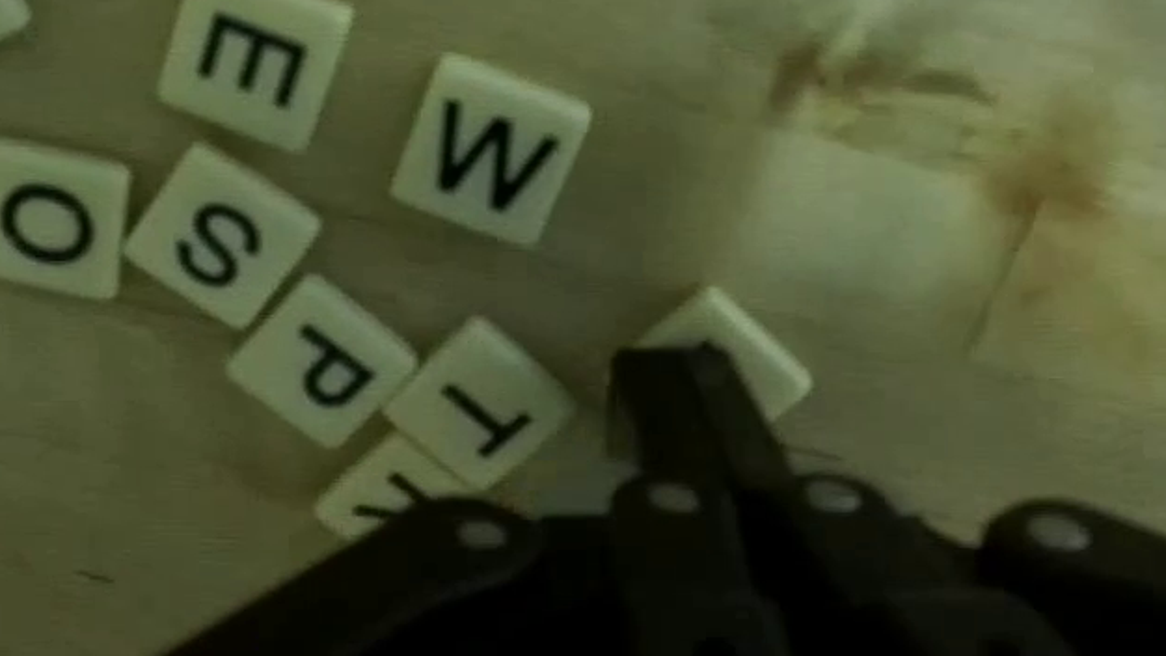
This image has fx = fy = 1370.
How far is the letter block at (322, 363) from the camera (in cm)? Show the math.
Physical span ≈ 1.9 cm
Edge pixels: (267, 319), (379, 408)
Span in the image = √((379 - 267)² + (408 - 319)²) = 143 px
Distance = focal length · physical span / span in the image = 1370 · 1.9 / 143 = 18.2 cm
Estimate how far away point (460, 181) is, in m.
0.16
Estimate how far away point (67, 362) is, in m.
0.18
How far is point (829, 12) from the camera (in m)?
0.15
